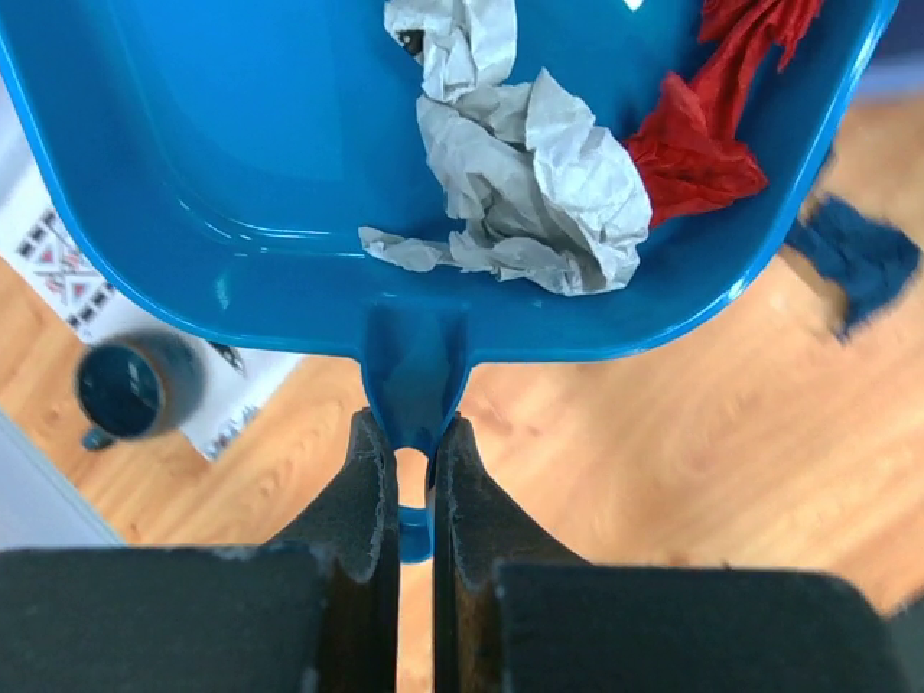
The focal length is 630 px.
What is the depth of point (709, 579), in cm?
3.3
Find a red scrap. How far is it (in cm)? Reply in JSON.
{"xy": [705, 136], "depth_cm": 10.2}
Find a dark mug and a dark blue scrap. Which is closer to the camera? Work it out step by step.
Dark mug: pixel (127, 391), depth ≈ 48.1 cm
Dark blue scrap: pixel (856, 253), depth ≈ 38.3 cm
Comparison: 38.3 < 48.1
Closer to the camera: dark blue scrap
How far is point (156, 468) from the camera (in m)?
0.534
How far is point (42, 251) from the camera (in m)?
0.523
